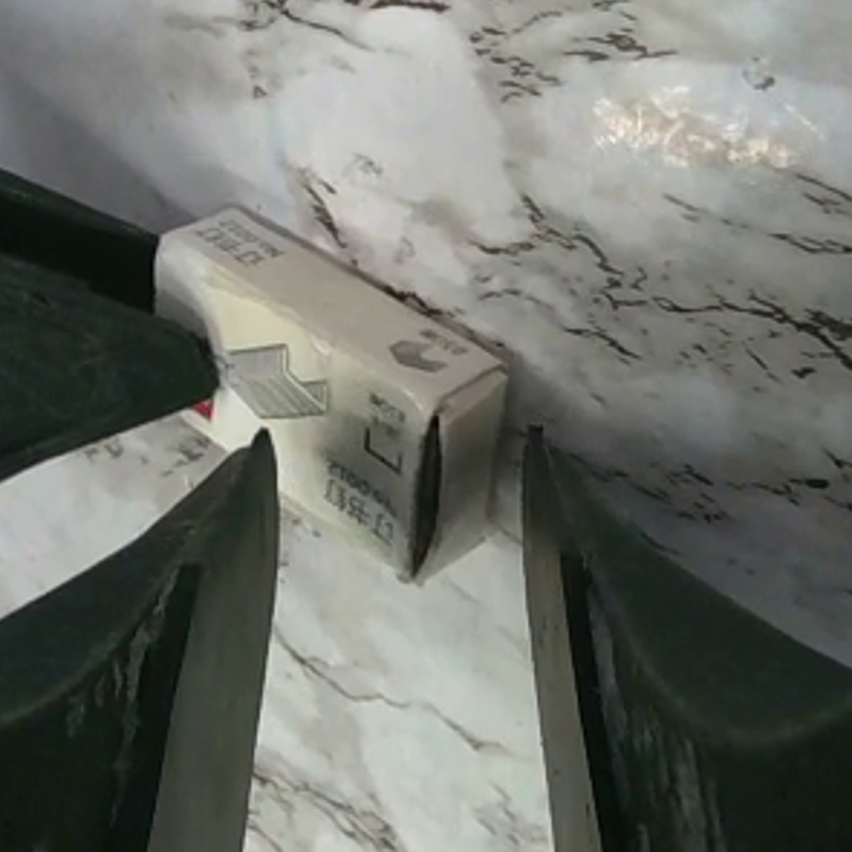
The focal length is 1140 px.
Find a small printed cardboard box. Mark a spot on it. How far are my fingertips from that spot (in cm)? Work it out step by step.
Where the fingertips would meet: pixel (400, 474), depth ≈ 14.9 cm
Small printed cardboard box: pixel (376, 402), depth ≈ 14.5 cm
Ahead = object depth - fingertip depth = 14.5 - 14.9 = -0.4 cm
Right of the fingertips ≈ -0.3 cm
Down from the fingertips ≈ -1.0 cm
Straight-line distance = √(ahead² + right² + down²) = √((-0.4)² + (-0.3)² + (-1.0)²) = 1.1 cm
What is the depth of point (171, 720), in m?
0.09
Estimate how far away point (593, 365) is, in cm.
14.0
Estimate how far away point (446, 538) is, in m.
0.15
